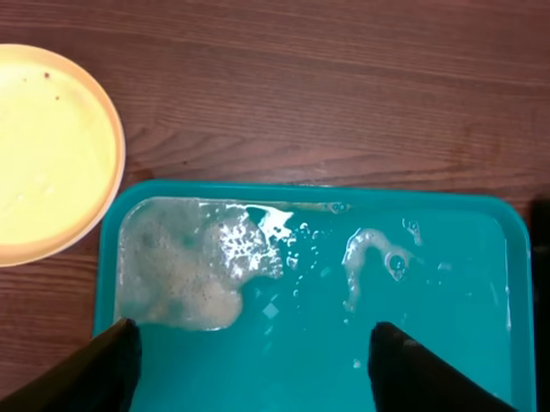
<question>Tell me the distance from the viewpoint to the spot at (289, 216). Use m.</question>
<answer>0.358 m.</answer>
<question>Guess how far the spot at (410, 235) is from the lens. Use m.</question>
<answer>Its depth is about 0.379 m.</answer>
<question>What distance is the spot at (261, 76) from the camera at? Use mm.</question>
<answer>Roughly 370 mm.</answer>
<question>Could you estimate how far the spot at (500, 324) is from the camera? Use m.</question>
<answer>Its depth is about 0.388 m.</answer>
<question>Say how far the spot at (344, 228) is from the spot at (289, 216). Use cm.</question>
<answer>Estimated: 5.6 cm.</answer>
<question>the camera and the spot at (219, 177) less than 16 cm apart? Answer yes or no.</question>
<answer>no</answer>
